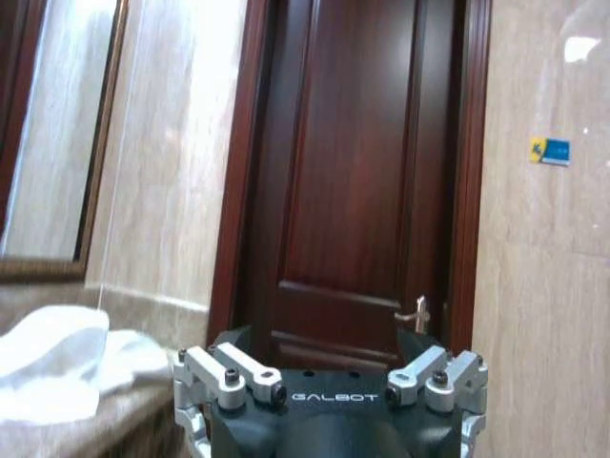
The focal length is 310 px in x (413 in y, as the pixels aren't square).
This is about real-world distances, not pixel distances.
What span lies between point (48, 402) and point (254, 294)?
23.79 inches

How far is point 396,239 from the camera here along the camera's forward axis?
109.1 centimetres

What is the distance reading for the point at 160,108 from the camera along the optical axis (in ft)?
3.527

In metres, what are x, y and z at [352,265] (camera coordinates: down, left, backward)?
(0.080, -0.145, -1.092)

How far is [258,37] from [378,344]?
88.9 cm

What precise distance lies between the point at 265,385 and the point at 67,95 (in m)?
1.341

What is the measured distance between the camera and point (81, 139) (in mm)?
1063

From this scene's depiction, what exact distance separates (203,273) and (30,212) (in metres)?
0.614

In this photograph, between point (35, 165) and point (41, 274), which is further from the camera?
point (35, 165)

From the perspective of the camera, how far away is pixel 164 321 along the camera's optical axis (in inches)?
38.84

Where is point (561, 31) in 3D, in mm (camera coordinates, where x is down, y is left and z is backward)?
(-508, -834, -1029)

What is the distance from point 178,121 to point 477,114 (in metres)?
1.001

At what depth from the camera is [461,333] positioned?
947 mm

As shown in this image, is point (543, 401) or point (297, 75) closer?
point (543, 401)

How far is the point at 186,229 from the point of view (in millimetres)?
1031

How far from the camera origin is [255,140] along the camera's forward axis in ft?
3.510

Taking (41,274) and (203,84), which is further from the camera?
(203,84)

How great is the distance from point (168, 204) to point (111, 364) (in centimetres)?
47.7

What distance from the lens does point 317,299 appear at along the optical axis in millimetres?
1083

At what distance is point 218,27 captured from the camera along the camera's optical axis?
3.594 ft

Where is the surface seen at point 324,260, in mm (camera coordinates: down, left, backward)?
(68, -48, -1097)
